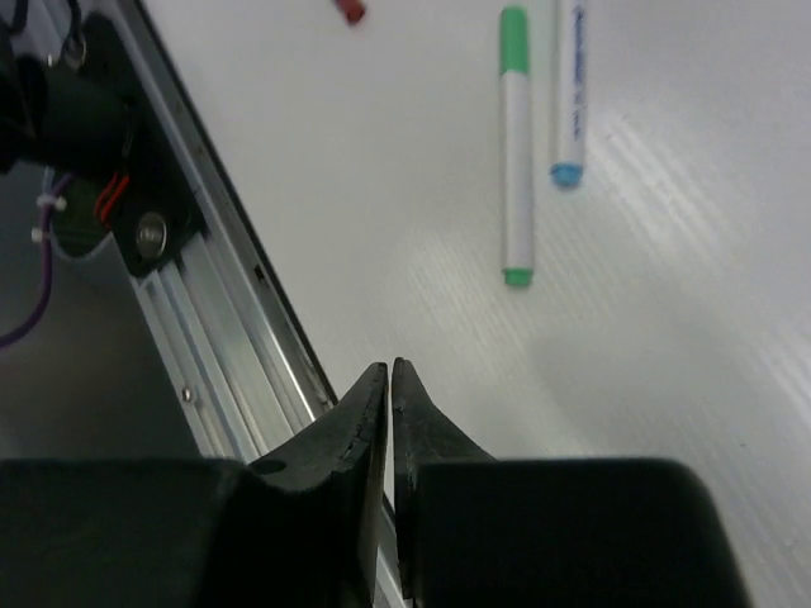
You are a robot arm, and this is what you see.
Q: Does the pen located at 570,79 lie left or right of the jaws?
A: Right, as far as I can tell.
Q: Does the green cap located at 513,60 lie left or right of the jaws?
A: Right, as far as I can tell.
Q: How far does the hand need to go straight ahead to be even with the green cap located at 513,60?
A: Around 14.2 centimetres to go.
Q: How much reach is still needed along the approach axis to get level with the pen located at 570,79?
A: Something like 12.8 centimetres.
